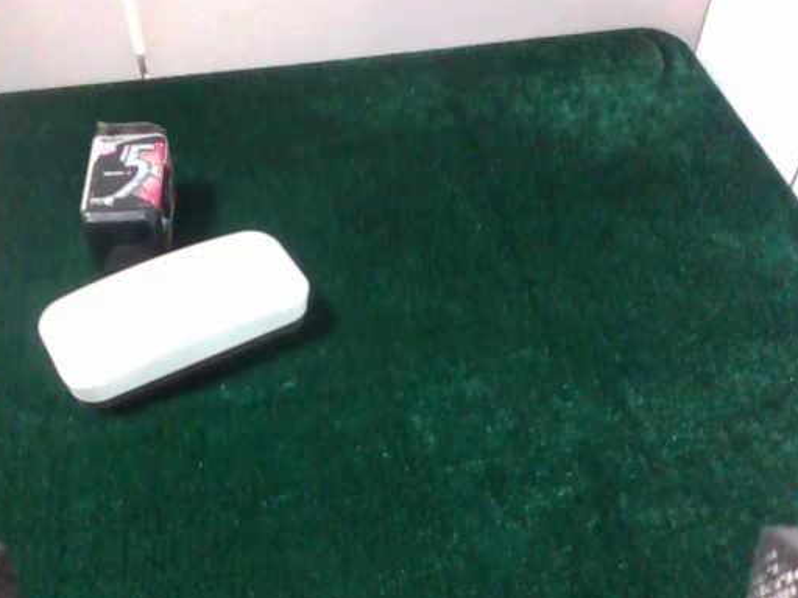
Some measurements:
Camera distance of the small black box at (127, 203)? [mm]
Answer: 508
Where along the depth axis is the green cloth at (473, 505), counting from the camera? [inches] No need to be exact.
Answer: 17
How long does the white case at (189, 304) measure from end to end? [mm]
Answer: 130
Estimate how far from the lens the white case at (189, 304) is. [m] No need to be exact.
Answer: 0.47
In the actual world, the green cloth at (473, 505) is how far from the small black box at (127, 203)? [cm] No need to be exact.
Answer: 24
